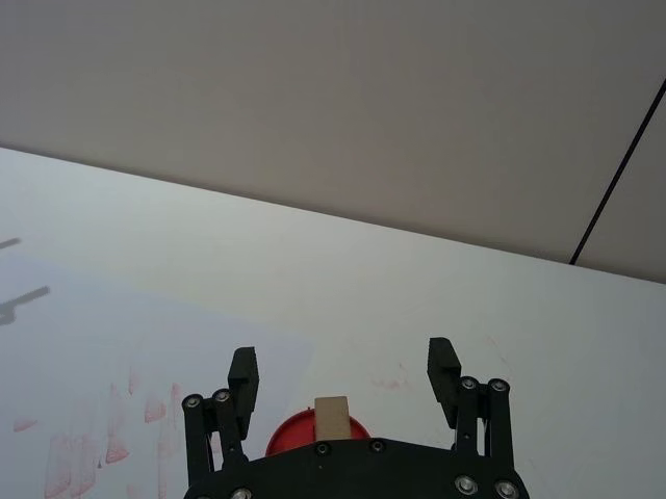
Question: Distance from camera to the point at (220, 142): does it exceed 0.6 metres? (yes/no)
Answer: No

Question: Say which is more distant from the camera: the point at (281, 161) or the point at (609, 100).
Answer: The point at (281, 161)

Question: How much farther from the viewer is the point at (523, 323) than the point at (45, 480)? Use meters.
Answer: Roughly 0.110 metres

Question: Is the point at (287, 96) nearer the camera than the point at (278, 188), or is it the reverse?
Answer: The point at (287, 96)

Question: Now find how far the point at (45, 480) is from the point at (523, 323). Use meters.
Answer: Roughly 0.356 metres

